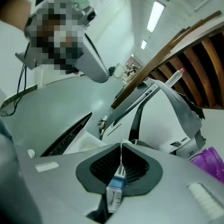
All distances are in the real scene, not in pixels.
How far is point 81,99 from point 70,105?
0.28 metres

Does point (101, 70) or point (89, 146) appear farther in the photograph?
point (89, 146)

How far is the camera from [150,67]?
102.0 centimetres

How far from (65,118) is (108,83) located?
6.710 feet

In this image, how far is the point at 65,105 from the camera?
3.853 ft

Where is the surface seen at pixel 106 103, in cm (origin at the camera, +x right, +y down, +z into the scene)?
(-14.4, -22.3, 178.0)

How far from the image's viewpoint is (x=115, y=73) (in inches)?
143.24

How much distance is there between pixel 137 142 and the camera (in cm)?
18.8

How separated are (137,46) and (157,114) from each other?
15.694 ft

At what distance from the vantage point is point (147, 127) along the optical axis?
1.296 feet

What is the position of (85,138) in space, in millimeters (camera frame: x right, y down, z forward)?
(-67, 66, 173)

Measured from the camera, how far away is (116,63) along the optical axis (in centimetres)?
332.4

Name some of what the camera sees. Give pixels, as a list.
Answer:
- thin white plastic scoop [114,193]

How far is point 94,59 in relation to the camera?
0.267 ft

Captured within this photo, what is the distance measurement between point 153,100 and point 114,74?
3.87m

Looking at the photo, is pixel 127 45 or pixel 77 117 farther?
pixel 127 45

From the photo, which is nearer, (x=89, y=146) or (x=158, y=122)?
(x=89, y=146)

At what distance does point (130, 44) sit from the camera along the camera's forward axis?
2.44 meters
